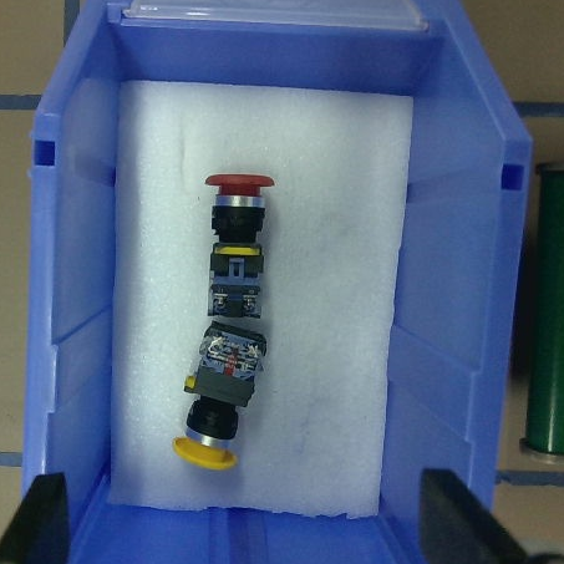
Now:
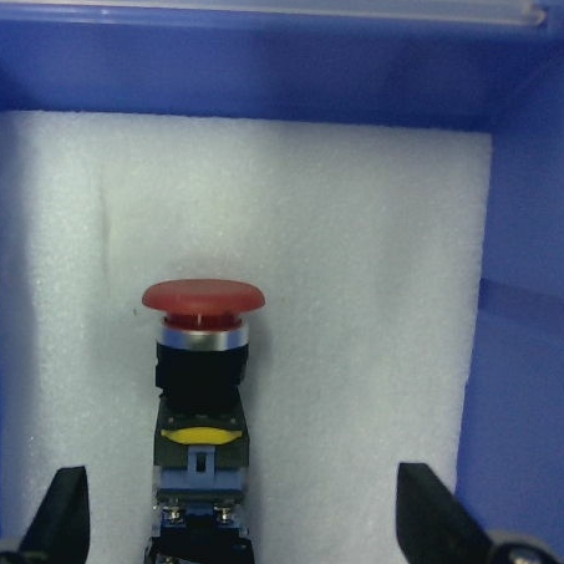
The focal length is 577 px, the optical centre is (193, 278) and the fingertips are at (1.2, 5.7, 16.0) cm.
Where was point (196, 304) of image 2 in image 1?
[236, 179]
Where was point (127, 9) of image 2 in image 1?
[203, 21]
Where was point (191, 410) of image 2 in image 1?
[231, 241]
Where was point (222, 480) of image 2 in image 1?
[248, 280]
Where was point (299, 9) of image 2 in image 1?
[295, 23]
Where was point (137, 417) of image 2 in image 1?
[198, 262]
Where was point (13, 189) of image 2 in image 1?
[130, 126]
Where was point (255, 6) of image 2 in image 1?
[270, 20]
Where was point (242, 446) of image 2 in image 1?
[259, 261]
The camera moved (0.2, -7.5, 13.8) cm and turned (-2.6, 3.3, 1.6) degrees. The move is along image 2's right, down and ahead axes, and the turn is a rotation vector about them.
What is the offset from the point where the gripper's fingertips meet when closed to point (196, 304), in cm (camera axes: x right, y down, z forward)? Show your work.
Match in image 1: (236, 179)
Lens distortion: small
Without the rotation = (236, 179) rotated by (2.6, -3.3, -1.6) degrees = (200, 151)
Shift in y = 151 - 304 = -153 px
Pixels from centre = 151 - 278 = -127 px
Depth = (focal length * move down - pixels from centre * move ahead) / shift = (577 * (-7.5) - (-127) * 13.8) / (-153) = (-4327.5 - (-1752.6)) / (-153) = -2574.9 / (-153) = 16.8 cm
Right of the camera = (x - centre x) * depth / focal length = (196 - 193) * 16.8 / 577 = 0.1 cm
Down from the camera = (y - centre y) * depth / focal length = (304 - 278) * 16.8 / 577 = 0.8 cm
From the fingertips = (right, down, depth) - fingertips = (0.1, 0.8, 16.8) - (1.2, 5.7, 16.0) = (-1.1, -4.9, 0.8) cm
If I closed now, would that point be between the fingertips? no
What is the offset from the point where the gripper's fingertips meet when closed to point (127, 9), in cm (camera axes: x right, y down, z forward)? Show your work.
Match in image 1: (203, 21)
Lens distortion: small
Without the rotation = (203, 21) rotated by (2.6, -3.3, -1.6) degrees = (162, -11)
Shift in x = 162 - 127 = 35 px
Pixels from centre = 162 - 193 = -31 px
Depth = (focal length * move right - pixels from centre * move ahead) / shift = (577 * 0.2 - (-31) * 13.8) / 35 = (115.4 - (-427.8)) / 35 = 543.2 / 35 = 15.5 cm
Right of the camera = (x - centre x) * depth / focal length = (127 - 193) * 15.5 / 577 = -1.8 cm
Down from the camera = (y - centre y) * depth / focal length = (9 - 278) * 15.5 / 577 = -7.2 cm
From the fingertips = (right, down, depth) - fingertips = (-1.8, -7.2, 15.5) - (1.2, 5.7, 16.0) = (-3.0, -12.9, -0.5) cm
If I closed now, would that point be between the fingertips? no
